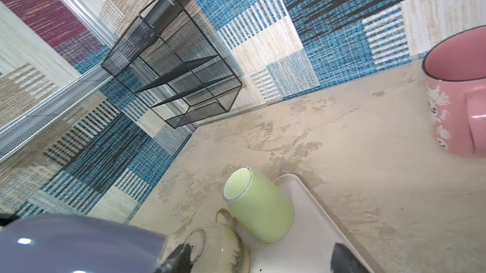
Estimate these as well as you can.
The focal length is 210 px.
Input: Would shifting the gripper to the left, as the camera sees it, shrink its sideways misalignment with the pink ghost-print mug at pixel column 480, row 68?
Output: no
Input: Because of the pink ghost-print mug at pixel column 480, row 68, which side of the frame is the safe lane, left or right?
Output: left
